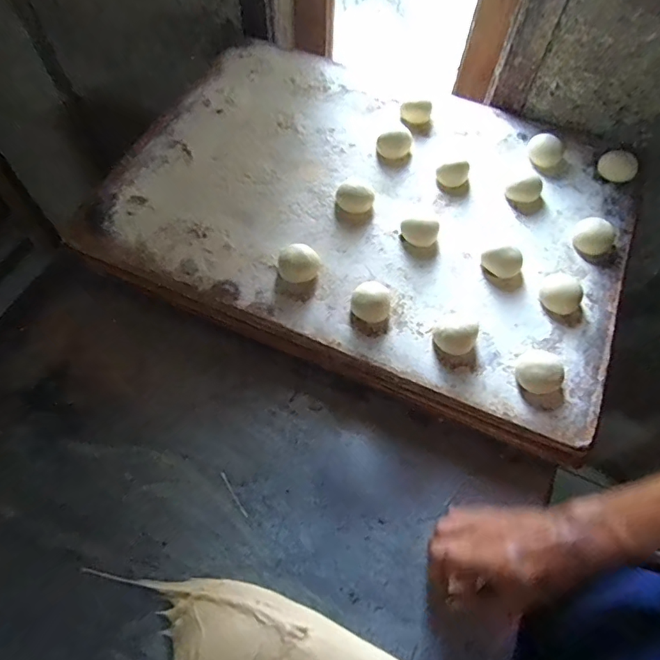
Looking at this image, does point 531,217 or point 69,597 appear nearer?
point 69,597

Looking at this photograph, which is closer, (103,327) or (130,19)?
(103,327)

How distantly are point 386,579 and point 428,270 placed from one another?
312 millimetres

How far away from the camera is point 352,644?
40.7 centimetres

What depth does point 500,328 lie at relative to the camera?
0.503 metres

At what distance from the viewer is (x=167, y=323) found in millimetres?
558

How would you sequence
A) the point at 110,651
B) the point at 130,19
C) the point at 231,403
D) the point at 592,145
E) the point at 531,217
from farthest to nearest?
the point at 130,19
the point at 592,145
the point at 531,217
the point at 231,403
the point at 110,651

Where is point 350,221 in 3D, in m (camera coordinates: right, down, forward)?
(0.024, -0.127, 0.568)

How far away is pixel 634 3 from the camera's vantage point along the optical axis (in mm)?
525

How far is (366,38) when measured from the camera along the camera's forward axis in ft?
2.529

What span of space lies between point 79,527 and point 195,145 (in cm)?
45.5

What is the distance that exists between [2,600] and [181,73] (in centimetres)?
83.7

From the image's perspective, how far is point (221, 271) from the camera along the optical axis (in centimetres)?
52.9

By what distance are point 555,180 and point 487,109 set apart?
146mm

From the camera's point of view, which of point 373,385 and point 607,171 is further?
point 607,171

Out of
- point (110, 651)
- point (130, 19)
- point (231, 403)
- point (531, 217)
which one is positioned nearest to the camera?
point (110, 651)

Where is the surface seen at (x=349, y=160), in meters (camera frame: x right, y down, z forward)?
(0.025, -0.215, 0.612)

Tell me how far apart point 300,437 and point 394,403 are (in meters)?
0.107

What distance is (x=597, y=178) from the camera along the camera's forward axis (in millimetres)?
603

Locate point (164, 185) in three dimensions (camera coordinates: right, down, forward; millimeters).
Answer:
(-201, -174, 585)

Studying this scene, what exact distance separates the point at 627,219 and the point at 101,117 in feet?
3.399

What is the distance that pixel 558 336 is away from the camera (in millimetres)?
499

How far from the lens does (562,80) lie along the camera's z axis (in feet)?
2.009
